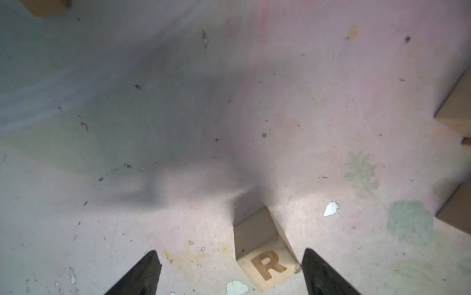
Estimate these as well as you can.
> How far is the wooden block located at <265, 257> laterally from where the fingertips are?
0.020 metres to the right.
